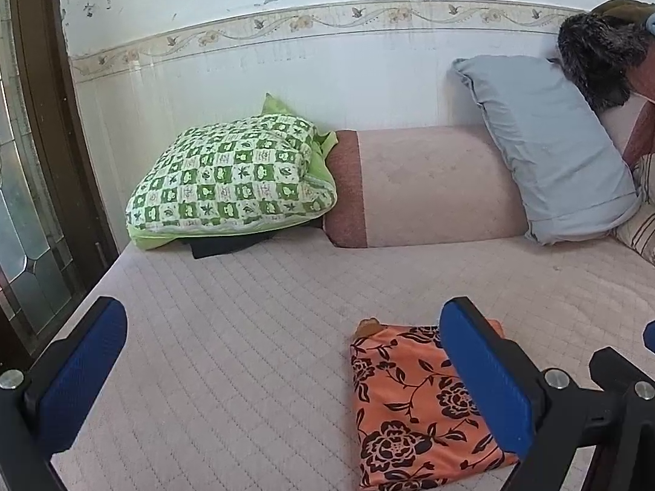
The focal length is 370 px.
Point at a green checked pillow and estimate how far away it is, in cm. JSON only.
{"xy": [256, 174], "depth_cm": 78.1}
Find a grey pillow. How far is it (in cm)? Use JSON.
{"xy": [576, 185], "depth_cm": 67.5}
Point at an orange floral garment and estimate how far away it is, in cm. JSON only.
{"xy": [424, 436], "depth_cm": 36.5}
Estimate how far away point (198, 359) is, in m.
0.612
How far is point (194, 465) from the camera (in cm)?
40.9
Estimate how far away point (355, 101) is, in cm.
108.3
